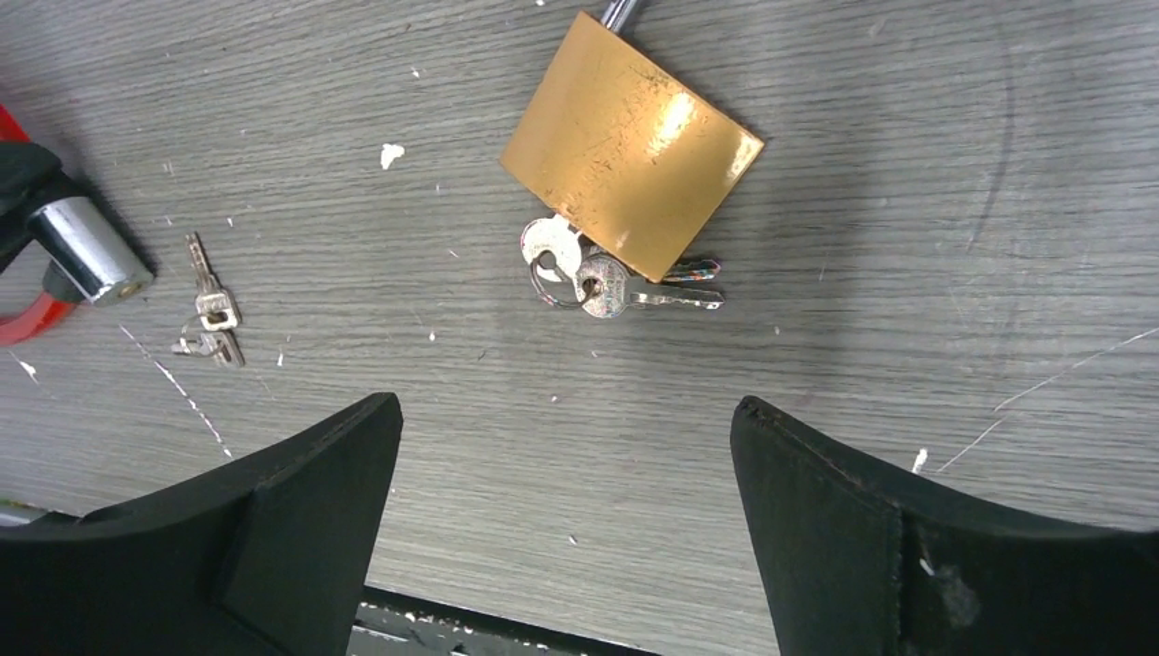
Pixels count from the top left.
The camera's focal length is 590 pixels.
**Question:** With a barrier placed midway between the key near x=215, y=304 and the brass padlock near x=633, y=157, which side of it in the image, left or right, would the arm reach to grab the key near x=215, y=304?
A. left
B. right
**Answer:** A. left

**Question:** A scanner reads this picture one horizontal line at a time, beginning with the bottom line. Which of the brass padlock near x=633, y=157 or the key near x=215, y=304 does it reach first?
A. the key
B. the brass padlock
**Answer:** A. the key

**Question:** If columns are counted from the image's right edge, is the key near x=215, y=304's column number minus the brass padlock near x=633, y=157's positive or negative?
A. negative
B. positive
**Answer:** B. positive

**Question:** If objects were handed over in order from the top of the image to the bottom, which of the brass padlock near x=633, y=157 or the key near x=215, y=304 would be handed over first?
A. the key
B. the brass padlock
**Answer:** B. the brass padlock

